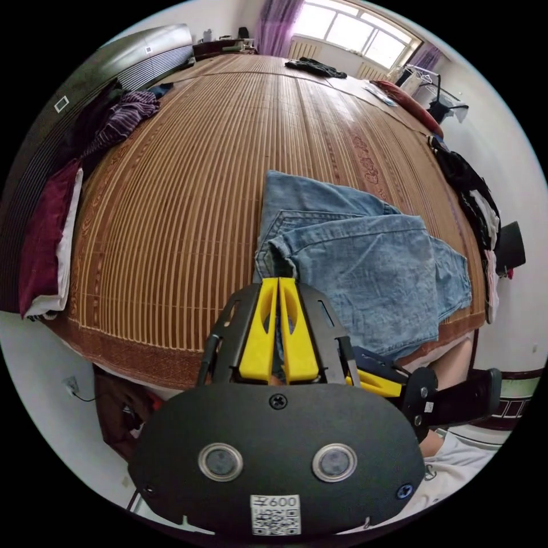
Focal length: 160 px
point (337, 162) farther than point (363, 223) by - 8.1 centimeters
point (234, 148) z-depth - 27.2 centimeters
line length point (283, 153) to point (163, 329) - 40.7 centimeters
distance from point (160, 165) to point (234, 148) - 16.6 centimeters
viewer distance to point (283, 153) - 29.1 centimeters
